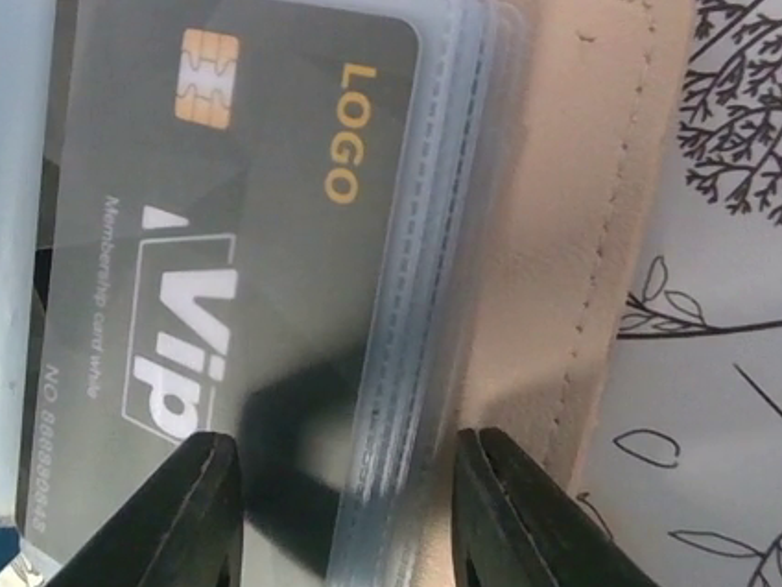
Input: How long is a straight line from the fingertips to the black card at (236, 100)?
(1) 2.5 cm
(2) 4.7 cm
Output: 2
